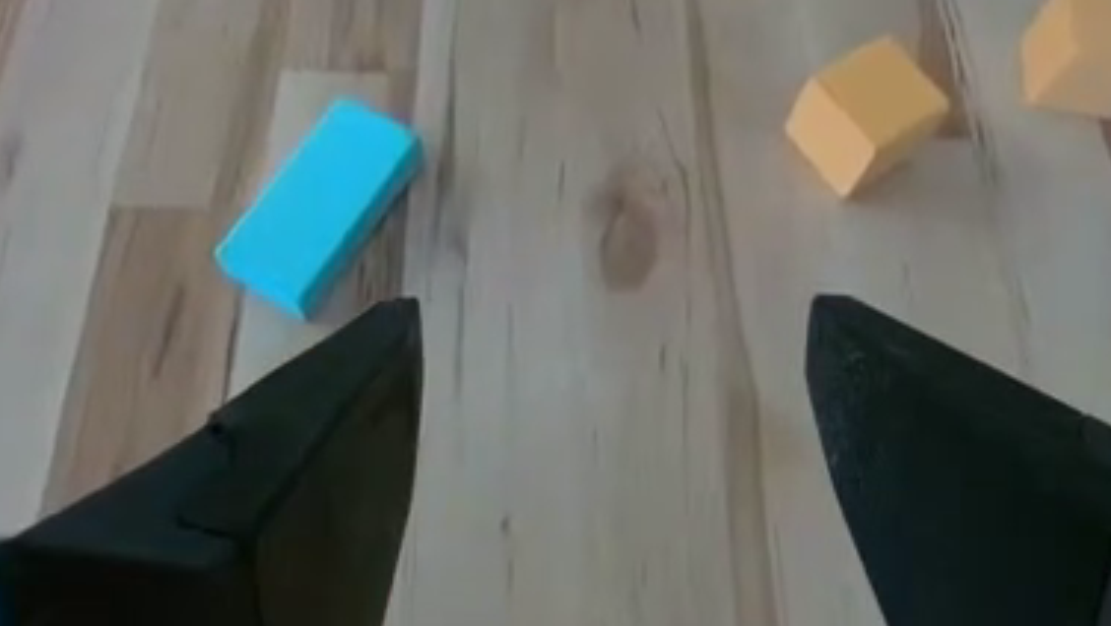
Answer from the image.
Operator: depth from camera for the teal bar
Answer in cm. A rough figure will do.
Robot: roughly 27 cm
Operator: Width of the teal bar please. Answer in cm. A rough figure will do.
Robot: roughly 3 cm
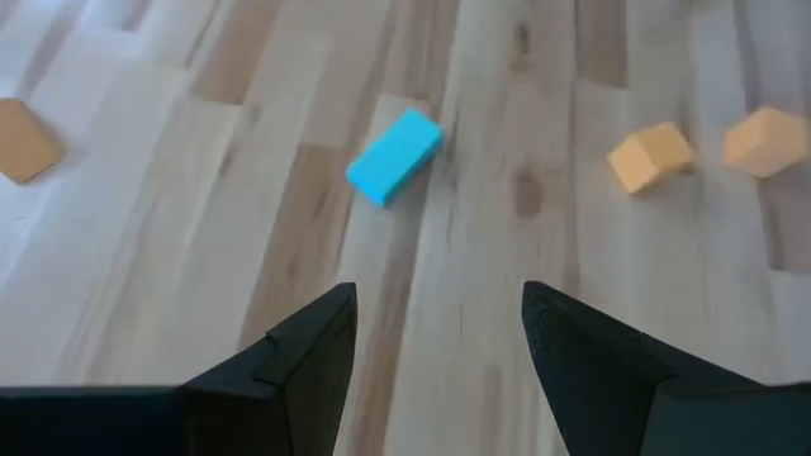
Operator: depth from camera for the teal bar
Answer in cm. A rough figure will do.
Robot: roughly 25 cm
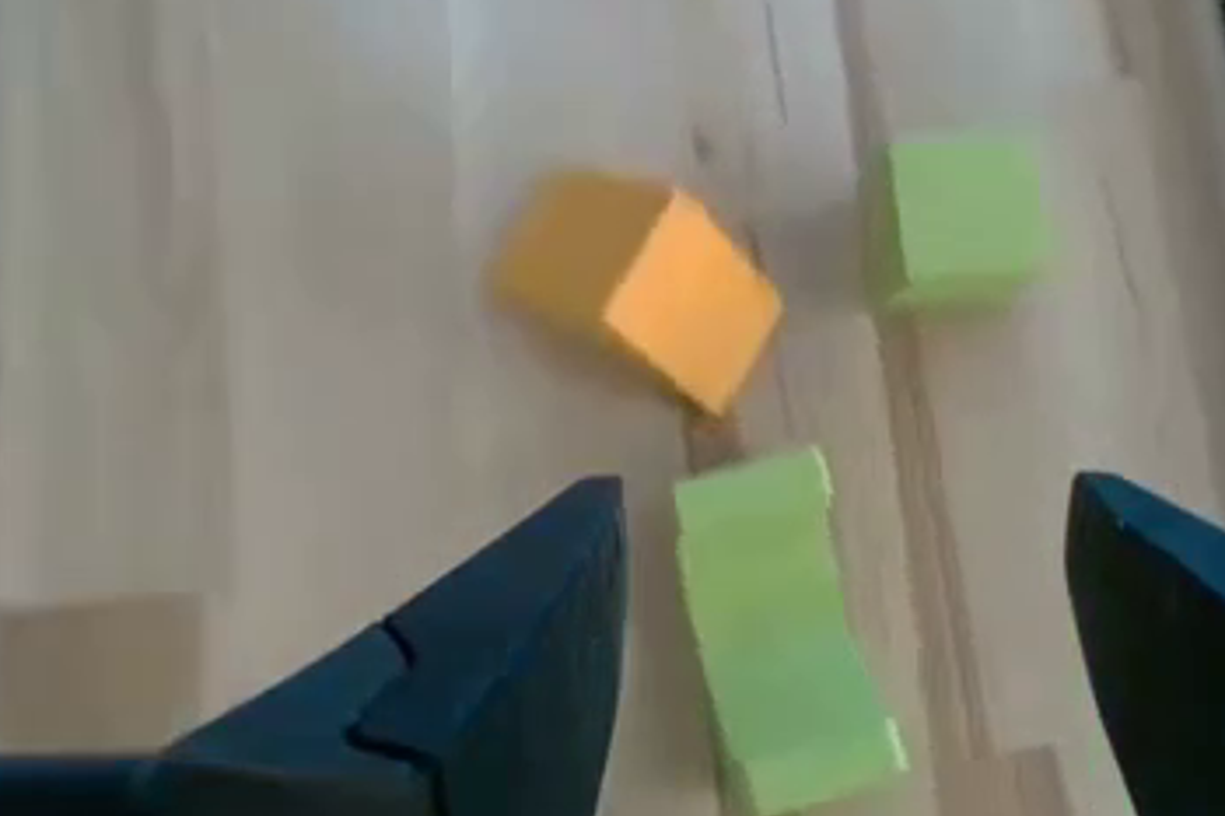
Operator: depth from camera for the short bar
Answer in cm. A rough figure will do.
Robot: roughly 22 cm
